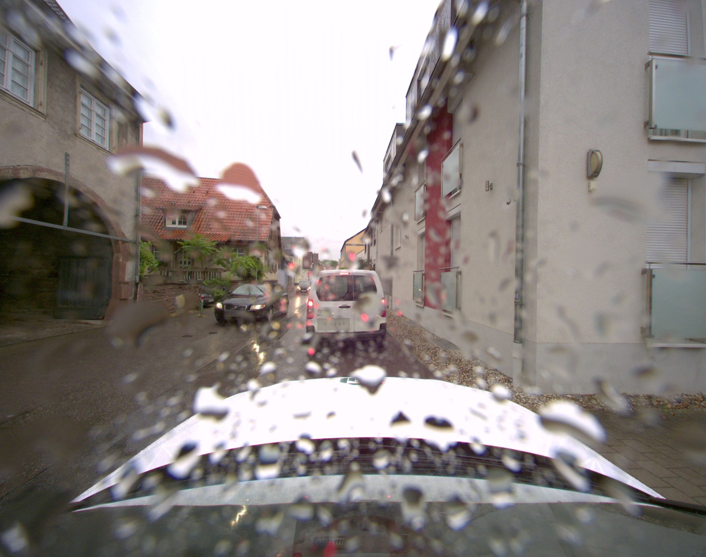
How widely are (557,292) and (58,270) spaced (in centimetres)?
1298

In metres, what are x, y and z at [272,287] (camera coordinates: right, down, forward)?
(-3.63, 0.45, 11.21)

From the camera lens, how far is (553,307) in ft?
12.1

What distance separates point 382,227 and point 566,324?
14549mm

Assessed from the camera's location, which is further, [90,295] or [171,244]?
[171,244]

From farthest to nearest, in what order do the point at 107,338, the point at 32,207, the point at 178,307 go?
the point at 178,307 > the point at 32,207 > the point at 107,338

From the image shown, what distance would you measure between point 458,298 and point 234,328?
22.6 feet

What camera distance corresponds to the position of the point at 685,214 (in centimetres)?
398

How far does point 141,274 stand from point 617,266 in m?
12.5

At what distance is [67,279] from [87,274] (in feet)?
1.87

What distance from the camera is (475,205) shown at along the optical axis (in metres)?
5.31

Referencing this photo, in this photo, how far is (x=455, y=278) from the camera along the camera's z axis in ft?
19.4

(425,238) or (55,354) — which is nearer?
(55,354)

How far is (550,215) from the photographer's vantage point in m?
3.72

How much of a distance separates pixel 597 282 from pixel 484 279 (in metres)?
1.58

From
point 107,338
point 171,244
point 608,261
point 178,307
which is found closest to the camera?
point 608,261

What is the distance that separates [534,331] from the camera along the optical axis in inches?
145

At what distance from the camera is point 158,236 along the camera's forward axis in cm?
1694

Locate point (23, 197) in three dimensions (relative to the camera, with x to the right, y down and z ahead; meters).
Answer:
(-10.19, -2.41, 8.05)

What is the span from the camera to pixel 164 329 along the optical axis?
7831 millimetres

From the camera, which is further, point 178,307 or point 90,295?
point 178,307

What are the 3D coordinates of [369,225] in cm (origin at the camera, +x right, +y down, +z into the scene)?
(100, -447, 2339)

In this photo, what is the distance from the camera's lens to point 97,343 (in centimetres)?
580
